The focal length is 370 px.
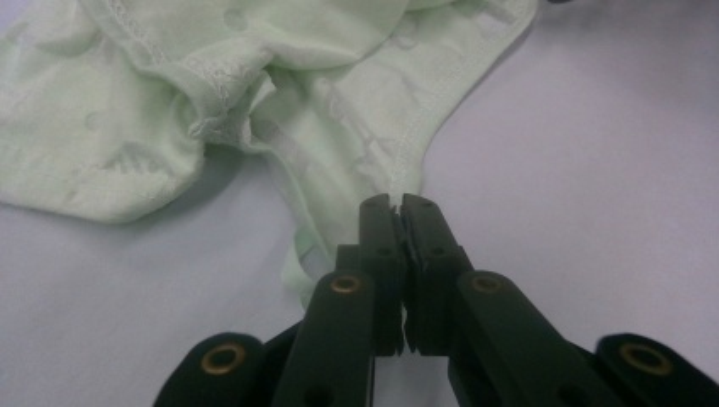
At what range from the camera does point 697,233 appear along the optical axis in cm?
12.9

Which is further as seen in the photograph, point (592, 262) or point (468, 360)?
point (592, 262)

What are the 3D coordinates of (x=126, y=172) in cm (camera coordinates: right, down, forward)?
(-5.8, -0.8, 9.1)

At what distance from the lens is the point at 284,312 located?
0.09 metres

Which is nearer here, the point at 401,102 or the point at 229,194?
the point at 229,194

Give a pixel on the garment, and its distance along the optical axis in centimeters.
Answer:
(128,128), 9.5 centimeters

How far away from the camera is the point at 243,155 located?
10.2 cm

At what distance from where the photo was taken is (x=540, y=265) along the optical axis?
99 mm

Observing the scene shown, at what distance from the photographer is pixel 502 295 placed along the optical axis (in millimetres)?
65

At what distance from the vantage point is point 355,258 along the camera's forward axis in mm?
81

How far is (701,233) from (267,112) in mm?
155

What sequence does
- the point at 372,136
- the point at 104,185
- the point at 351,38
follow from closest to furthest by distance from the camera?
the point at 104,185
the point at 372,136
the point at 351,38

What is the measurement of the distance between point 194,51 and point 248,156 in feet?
0.12

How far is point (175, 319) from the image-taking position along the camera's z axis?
0.08m

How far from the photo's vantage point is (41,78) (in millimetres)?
100

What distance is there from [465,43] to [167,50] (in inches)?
4.36

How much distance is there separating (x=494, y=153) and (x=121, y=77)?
0.11 meters

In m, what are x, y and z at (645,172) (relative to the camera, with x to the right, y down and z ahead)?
(0.098, -0.011, 0.125)
